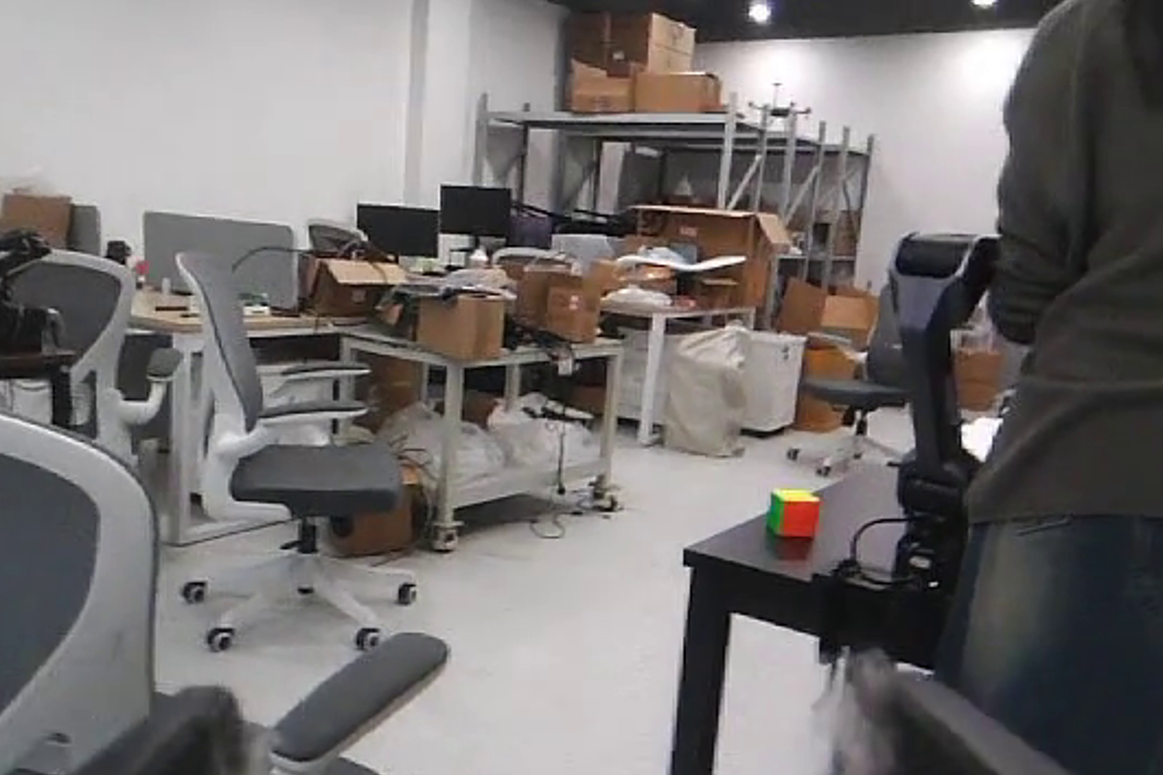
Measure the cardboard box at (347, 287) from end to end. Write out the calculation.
True span ≈ 25.3 cm
Opposite edges: (314, 287), (390, 287)
Span in pixels = 390 - 314 = 76 px
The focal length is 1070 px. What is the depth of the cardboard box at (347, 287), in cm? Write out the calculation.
Depth = focal length · true span / span in pixels = 1070 · 25.3 / 76 = 356.2 cm
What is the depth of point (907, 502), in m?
1.284
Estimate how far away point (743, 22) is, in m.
6.745
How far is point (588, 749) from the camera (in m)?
2.334
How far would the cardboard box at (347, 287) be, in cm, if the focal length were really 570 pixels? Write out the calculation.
Depth = focal length · true span / span in pixels = 570 · 25.3 / 76 = 189.8 cm
